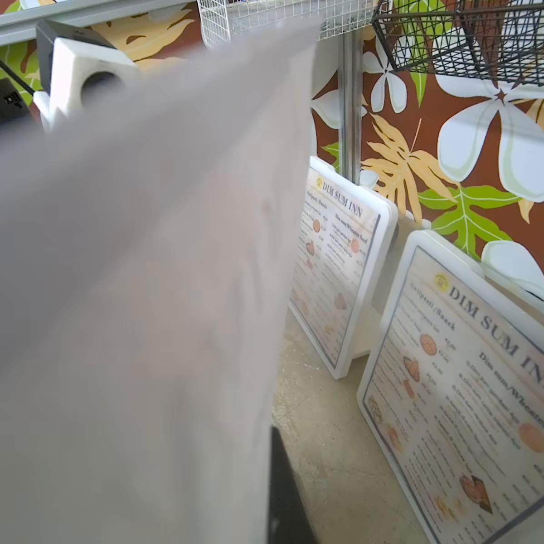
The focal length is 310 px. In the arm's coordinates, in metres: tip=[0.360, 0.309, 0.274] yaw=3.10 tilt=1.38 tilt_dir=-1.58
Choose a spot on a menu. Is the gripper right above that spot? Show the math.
Menu: at (489, 425)
Spot straight below the gripper: below the picture
Gap right in the picture ~ 0.128 m
Gap up in the picture ~ 0.054 m
Picture right, in the arm's axes = (cos(yaw), sin(yaw)) = (cos(3.10), sin(3.10)) = (-0.999, 0.042)
Picture up, in the arm's axes = (-sin(yaw), cos(yaw)) = (-0.042, -0.999)
Move = gap right * picture right + gap up * picture up = 0.128 * (-0.999, 0.042) + 0.054 * (-0.042, -0.999) = (-0.130, -0.049) m
Goal = tip + move = (0.360, 0.309) + (-0.130, -0.049) = (0.230, 0.260) m
Distance to move = sqrt((-0.130)**2 + (-0.049)**2) = 0.139 m
Lined up (within 0.02 m)? 0.139 >= 0.02, so no
